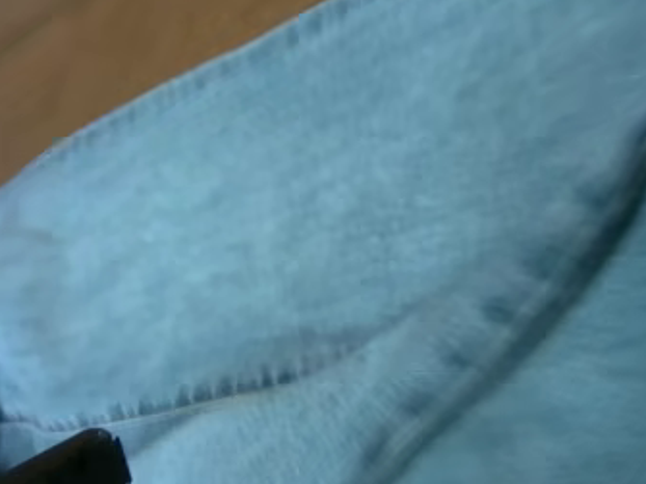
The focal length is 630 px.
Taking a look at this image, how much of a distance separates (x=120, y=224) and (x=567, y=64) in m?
0.26

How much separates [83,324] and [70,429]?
0.06m

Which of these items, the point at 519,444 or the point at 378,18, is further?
the point at 378,18

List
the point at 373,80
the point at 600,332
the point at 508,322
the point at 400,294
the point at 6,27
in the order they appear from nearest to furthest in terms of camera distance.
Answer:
the point at 600,332
the point at 508,322
the point at 400,294
the point at 373,80
the point at 6,27

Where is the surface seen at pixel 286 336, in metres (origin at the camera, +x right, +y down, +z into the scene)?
(-0.013, 0.036, 0.243)

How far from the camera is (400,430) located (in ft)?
0.65

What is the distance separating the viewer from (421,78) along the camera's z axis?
0.21m

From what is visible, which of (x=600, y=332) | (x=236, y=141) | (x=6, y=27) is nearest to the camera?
(x=600, y=332)

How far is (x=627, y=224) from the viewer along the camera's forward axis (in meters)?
0.15

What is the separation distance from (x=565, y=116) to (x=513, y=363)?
7.1cm

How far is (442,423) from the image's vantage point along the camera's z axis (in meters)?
0.18

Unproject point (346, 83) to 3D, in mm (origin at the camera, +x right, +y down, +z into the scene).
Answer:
(10, -60, 239)

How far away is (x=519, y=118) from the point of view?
0.591 ft

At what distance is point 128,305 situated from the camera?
1.095 feet

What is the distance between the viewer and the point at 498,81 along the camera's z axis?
0.19 meters

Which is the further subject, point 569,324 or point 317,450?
point 317,450

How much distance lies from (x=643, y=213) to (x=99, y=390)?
28.6cm

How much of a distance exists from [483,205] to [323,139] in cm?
8.0

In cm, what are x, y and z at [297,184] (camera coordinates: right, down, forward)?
(-0.9, -2.3, 25.0)

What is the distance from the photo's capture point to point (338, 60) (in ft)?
0.80

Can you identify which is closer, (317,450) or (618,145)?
(618,145)

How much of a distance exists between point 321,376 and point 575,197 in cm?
11.1

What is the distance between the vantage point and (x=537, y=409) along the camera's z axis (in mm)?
163
